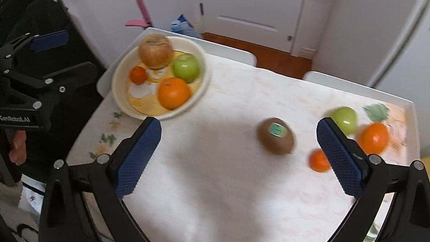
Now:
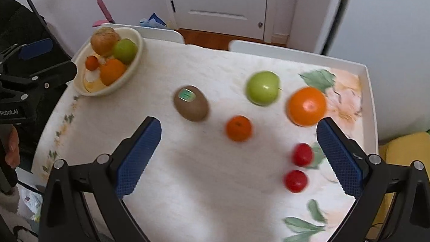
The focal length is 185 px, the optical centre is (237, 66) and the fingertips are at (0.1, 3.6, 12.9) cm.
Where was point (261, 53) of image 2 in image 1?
[332, 85]
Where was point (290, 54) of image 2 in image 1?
[357, 88]
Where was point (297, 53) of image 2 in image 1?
[361, 87]
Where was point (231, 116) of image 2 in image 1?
[312, 149]
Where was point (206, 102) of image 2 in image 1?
[292, 136]
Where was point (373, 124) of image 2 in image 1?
[416, 154]
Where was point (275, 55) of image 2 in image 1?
[344, 88]
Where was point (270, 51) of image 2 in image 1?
[340, 84]
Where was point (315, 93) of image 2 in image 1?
[381, 128]
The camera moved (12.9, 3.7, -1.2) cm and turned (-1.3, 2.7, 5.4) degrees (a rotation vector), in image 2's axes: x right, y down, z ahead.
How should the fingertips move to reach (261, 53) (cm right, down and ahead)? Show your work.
In image 1: (332, 85)
Lens distortion: too large to triangulate
Depth by eye ≈ 34.5 cm
Right of the camera = (x − centre x) × depth / focal length = (261 − 237) × 34.5 / 185 = 4.5 cm
Down from the camera = (y − centre y) × depth / focal length = (53 − 66) × 34.5 / 185 = -2.4 cm
From the fingertips = (right, down, depth) − fingertips = (4.5, -2.4, 34.5) − (0.1, 3.6, 12.9) = (4.4, -6.0, 21.6) cm
Would the fingertips close on that exact spot? no
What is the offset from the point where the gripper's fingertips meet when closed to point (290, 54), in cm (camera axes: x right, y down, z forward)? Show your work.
In image 1: (357, 88)
Lens distortion: too large to triangulate
Depth by eye ≈ 32.5 cm
Right of the camera ≈ 9.6 cm
Down from the camera ≈ -2.2 cm
From the fingertips = (right, down, depth) − fingertips = (9.6, -2.2, 32.5) − (0.1, 3.6, 12.9) = (9.5, -5.8, 19.6) cm
Would the fingertips close on that exact spot? no
